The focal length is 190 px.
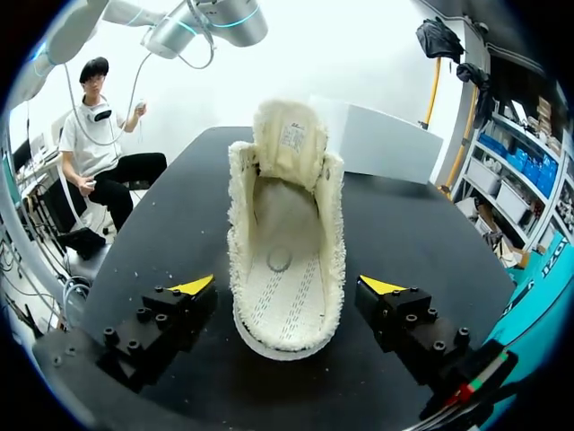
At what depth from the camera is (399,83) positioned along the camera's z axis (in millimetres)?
1156

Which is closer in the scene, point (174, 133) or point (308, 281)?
point (308, 281)

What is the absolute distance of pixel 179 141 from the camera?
4.419ft

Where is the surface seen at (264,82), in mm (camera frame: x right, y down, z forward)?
(-187, -1003, 1178)

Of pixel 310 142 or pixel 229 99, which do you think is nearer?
pixel 310 142

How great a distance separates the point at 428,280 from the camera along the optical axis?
0.169 metres

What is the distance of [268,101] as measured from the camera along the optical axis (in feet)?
0.473

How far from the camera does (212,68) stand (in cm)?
102.7

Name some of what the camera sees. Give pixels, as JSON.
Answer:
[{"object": "shoe", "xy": [285, 206]}]

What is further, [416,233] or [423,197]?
[423,197]

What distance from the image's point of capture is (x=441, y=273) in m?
0.176

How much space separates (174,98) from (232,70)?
0.522 m

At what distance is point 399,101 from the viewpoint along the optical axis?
49.65 inches

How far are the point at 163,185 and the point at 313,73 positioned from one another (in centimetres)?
143.8

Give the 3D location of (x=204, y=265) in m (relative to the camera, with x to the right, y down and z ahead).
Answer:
(-0.078, 0.048, 0.160)

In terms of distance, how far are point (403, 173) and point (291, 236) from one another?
0.362m

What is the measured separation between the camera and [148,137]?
1.250 m

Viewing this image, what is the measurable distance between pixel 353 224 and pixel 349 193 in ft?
0.271
